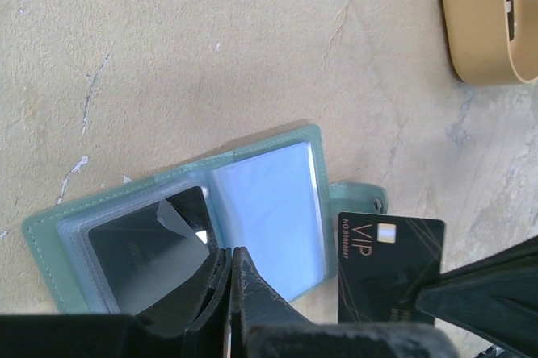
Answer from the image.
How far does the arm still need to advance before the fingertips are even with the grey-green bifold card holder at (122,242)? 0.2 inches
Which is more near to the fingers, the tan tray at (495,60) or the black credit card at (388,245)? the black credit card
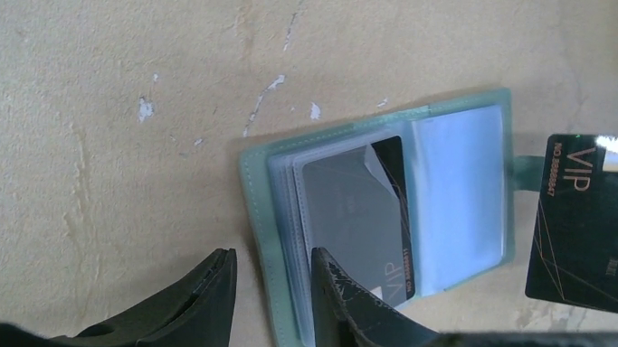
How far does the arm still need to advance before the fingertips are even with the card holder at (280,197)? 1.0 inches
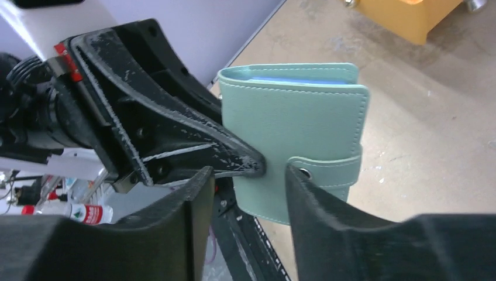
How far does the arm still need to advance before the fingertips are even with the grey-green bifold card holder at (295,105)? 0.6 inches
